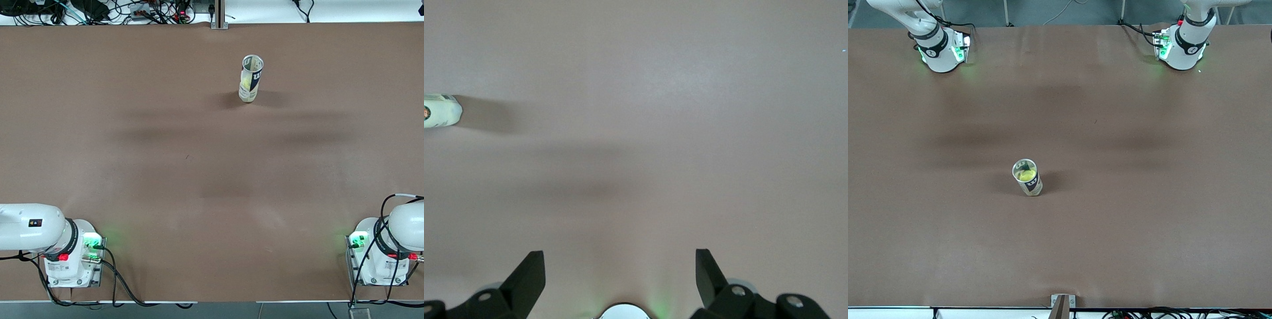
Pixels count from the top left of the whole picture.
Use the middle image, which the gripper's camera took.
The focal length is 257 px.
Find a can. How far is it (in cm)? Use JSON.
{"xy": [441, 111], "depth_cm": 54.2}
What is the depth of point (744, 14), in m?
0.563
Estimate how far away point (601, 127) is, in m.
0.615
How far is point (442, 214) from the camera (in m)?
0.663
